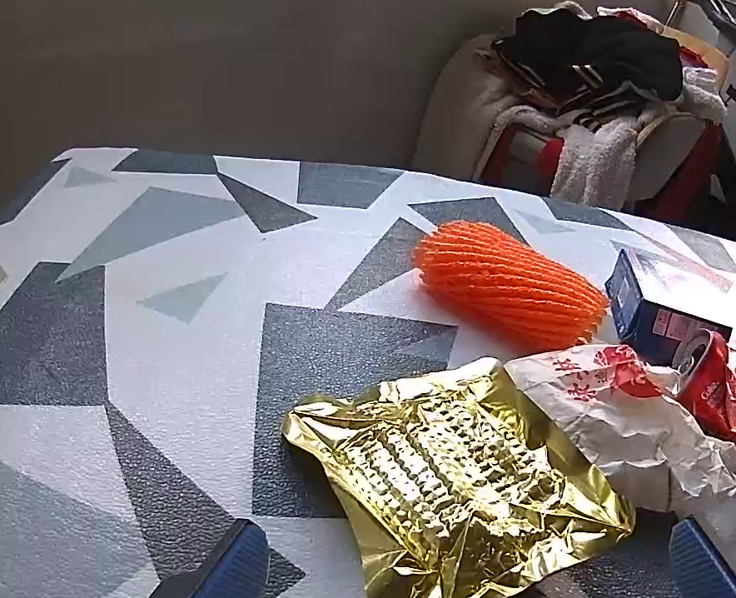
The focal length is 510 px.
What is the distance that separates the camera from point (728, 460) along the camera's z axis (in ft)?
0.675

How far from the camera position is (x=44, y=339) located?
0.869 ft

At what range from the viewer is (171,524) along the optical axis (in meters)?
0.188

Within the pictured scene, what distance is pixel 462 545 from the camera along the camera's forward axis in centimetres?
16.9

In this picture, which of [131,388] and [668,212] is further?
[668,212]

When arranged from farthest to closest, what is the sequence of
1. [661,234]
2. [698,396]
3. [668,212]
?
1. [668,212]
2. [661,234]
3. [698,396]

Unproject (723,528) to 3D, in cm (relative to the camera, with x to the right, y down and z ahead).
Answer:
(18.9, 12.0, 20.6)

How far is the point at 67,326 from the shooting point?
0.909 ft

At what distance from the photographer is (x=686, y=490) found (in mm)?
198

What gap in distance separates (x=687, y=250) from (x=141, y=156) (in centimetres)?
63.5

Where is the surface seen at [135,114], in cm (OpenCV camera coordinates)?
(-49.3, -39.0, 94.3)

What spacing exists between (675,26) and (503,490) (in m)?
1.980

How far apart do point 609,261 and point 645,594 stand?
346 millimetres

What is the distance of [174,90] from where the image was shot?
37.91 inches

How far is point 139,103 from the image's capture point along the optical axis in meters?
0.938

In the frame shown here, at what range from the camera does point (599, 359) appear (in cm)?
25.0

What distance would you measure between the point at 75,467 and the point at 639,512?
27.7cm

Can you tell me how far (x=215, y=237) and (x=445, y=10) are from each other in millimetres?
1067

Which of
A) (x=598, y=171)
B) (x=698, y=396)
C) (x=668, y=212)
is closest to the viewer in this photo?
(x=698, y=396)

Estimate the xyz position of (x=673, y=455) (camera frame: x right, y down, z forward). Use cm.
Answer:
(14.7, 7.4, 20.9)

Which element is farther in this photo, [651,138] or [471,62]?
[471,62]

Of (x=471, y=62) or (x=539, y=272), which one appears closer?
(x=539, y=272)

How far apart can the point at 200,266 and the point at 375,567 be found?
0.804 ft
